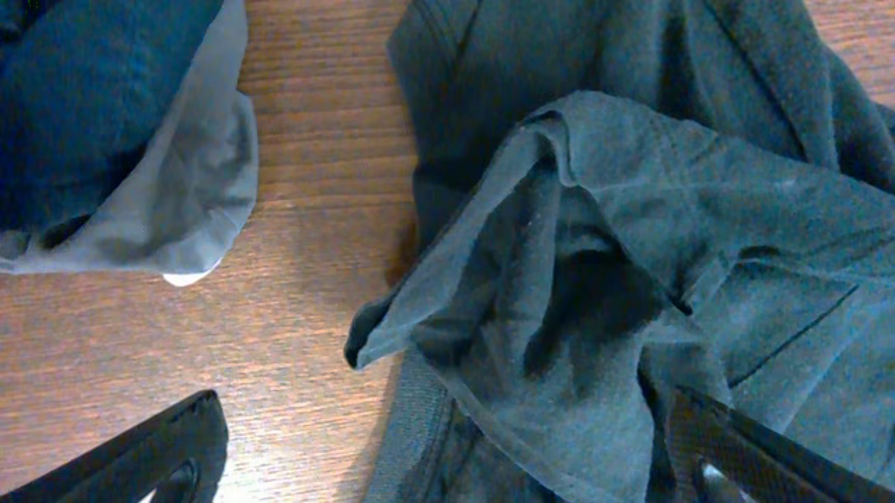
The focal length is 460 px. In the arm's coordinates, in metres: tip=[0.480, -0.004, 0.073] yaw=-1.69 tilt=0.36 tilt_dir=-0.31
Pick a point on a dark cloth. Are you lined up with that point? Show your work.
Dark cloth: at (657, 225)
Going straight down, the gripper lands at: (433, 328)
Error right in the image ≈ 0.078 m
Error up in the image ≈ 0.038 m
Image right, in the arm's axes = (cos(yaw), sin(yaw)) = (cos(-1.69), sin(-1.69)) = (-0.119, -0.993)
Image up, in the arm's axes = (-sin(yaw), cos(yaw)) = (0.993, -0.119)
Move = error right × image right + error up × image up = 0.078 × (-0.119, -0.993) + 0.038 × (0.993, -0.119) = (0.028, -0.082) m
New position = tip + move = (0.480, -0.004) + (0.028, -0.082) = (0.508, -0.086) m
Distance to move = √(0.028² + (-0.082)²) = 0.087 m
Lined up (within 0.02 m)? 0.087 ≥ 0.02, so no
